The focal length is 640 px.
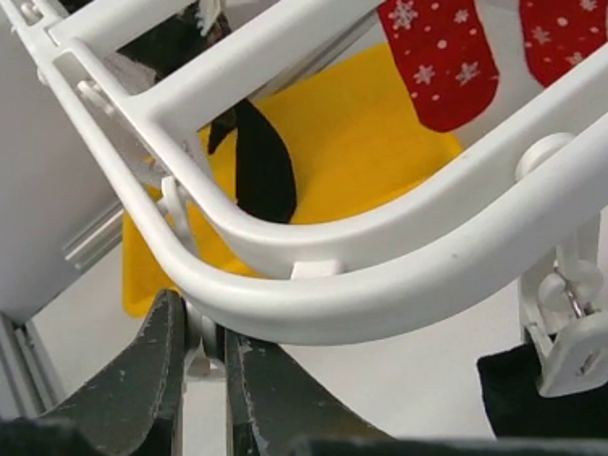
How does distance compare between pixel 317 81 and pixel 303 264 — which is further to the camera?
pixel 317 81

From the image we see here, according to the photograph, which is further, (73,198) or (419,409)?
(73,198)

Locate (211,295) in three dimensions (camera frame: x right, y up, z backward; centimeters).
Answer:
(-1.7, -1.2, -11.7)

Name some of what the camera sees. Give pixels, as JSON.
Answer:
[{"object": "clip", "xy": [591, 343]}, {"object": "hanger", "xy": [388, 299]}]

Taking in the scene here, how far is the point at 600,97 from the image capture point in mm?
134

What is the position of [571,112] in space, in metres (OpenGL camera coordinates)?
(0.053, 0.023, -0.132)

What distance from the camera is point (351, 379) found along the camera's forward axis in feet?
1.873

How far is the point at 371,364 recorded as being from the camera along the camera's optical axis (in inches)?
22.59

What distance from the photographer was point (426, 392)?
53.9cm

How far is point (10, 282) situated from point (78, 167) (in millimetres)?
188

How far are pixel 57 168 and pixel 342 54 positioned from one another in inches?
16.65

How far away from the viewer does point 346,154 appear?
75.6cm

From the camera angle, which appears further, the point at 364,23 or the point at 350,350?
the point at 364,23

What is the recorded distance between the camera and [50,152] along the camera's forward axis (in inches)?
30.83

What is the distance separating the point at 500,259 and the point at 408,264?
0.017m

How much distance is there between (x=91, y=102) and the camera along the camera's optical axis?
0.181m

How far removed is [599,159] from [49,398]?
0.703m

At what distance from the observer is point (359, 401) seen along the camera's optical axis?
0.555 metres
